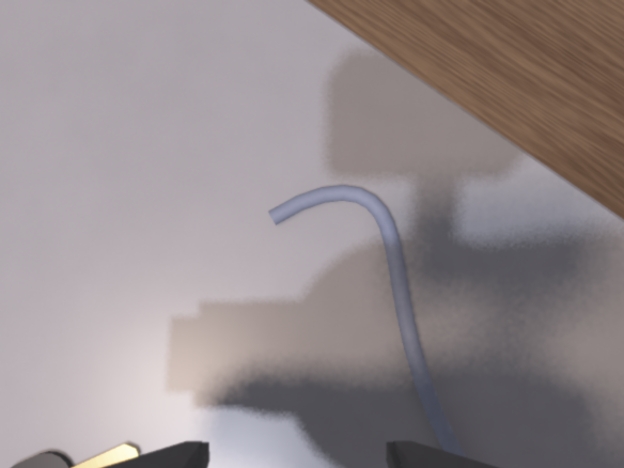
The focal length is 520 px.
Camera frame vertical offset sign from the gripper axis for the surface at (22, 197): up
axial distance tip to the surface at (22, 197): 88 mm
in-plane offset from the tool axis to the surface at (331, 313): right: 13 mm, up: 12 mm
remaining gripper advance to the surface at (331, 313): 71 mm
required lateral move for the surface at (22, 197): left
